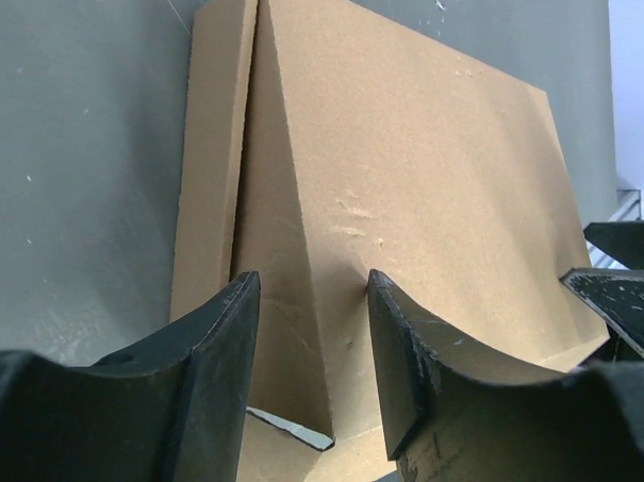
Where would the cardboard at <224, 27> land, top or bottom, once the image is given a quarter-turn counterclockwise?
bottom
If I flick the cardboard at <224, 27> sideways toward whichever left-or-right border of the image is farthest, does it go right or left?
right
